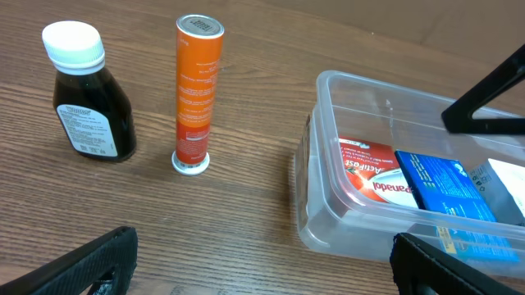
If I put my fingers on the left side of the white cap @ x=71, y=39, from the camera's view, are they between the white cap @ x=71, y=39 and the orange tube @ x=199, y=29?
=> no
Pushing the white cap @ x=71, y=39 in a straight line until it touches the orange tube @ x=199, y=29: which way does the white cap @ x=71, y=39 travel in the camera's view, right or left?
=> right
